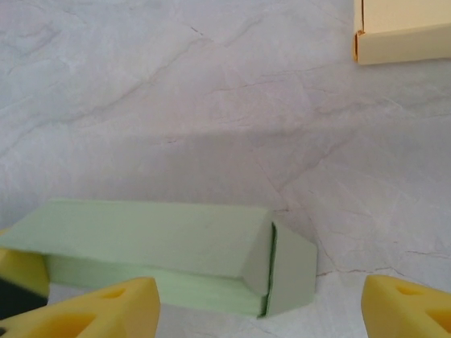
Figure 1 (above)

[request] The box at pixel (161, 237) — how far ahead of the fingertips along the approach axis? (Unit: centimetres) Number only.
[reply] 4.6
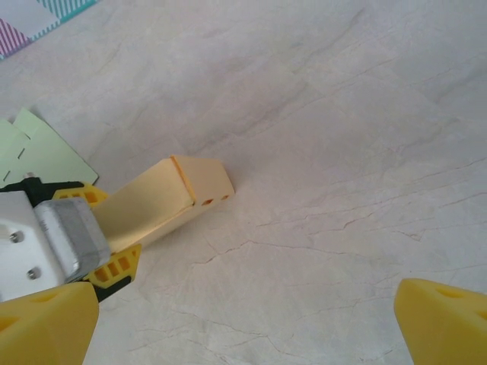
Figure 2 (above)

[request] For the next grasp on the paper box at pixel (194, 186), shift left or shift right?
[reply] left
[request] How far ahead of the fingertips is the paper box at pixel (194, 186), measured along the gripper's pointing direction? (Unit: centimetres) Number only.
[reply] 13.6
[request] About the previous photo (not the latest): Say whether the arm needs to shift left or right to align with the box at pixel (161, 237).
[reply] left
